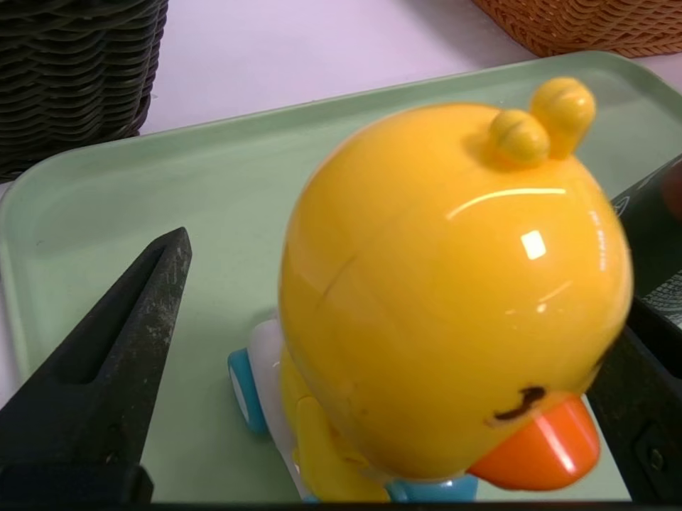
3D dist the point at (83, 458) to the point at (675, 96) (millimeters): 369
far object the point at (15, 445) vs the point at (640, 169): point at (640, 169)
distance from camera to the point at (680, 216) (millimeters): 121
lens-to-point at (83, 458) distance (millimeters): 63
